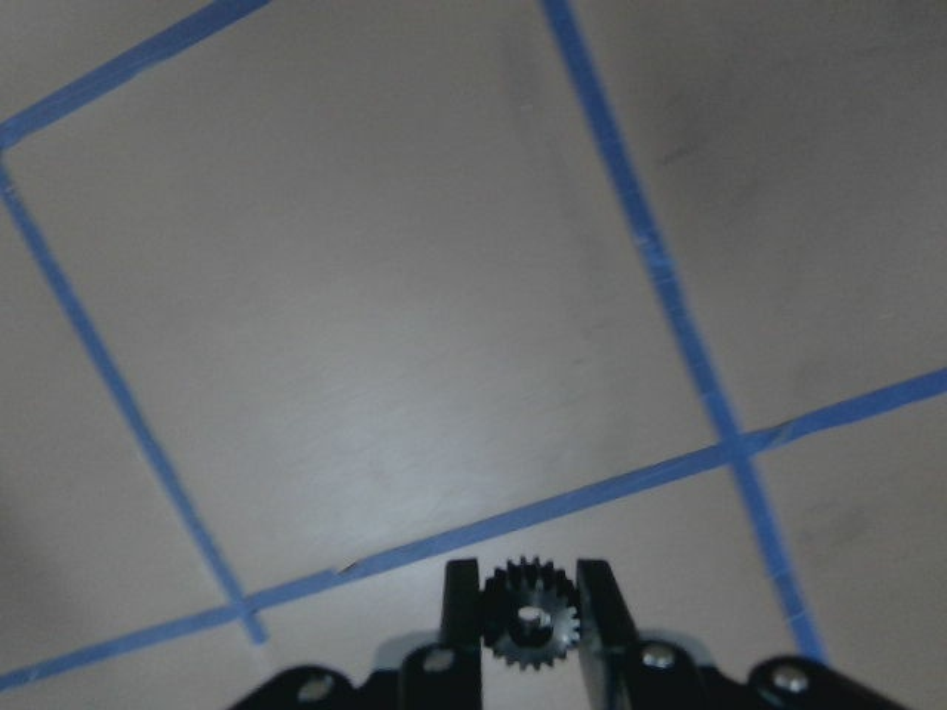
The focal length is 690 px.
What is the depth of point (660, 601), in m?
0.310
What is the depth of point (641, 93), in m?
0.256
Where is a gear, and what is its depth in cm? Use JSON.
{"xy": [530, 599], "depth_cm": 13.9}
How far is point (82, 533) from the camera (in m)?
0.344
